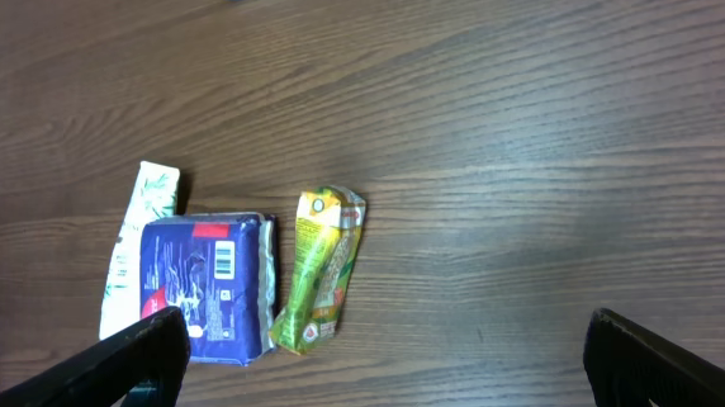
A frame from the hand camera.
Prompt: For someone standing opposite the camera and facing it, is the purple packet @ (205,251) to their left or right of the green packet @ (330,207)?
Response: right

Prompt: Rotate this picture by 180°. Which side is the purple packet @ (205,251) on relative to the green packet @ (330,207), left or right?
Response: right

